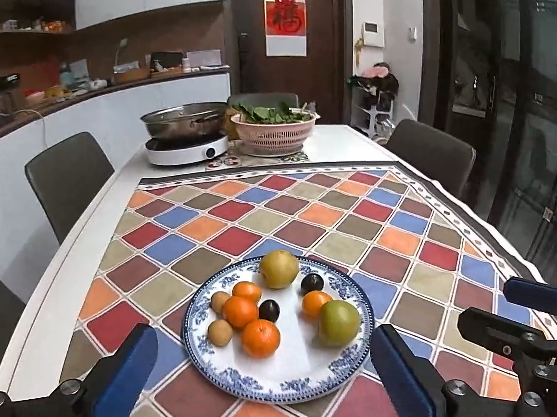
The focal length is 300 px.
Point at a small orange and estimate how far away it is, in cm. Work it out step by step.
Position in the image: (260, 337)
Edge pixels: (241, 338), (280, 338)
Apparent size = 280 − 241 = 39 px
Actual size ≈ 3.9 cm
Distance = focal length × actual size ÷ apparent size = 300 × 3.9 ÷ 39 = 30.0 cm
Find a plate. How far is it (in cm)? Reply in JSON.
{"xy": [303, 370], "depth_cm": 28.0}
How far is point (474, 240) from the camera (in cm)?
46.0
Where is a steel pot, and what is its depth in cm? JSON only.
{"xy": [196, 119], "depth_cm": 69.2}
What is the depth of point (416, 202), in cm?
58.5
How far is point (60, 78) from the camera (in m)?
1.56
